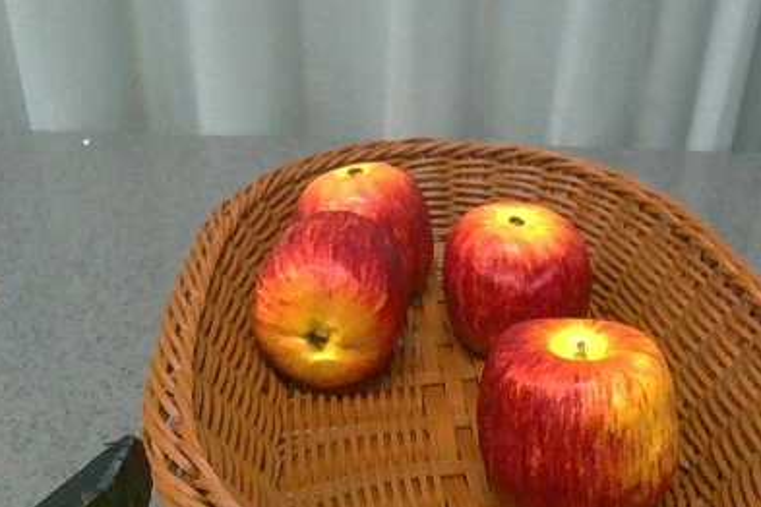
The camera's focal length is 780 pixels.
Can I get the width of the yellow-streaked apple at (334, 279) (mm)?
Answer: Roughly 63 mm.
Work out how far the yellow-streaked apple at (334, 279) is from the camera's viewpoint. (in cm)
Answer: Roughly 30.7 cm.
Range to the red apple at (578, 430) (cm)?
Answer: Roughly 23.7 cm.
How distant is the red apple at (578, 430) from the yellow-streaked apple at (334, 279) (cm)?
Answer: Roughly 11.6 cm.
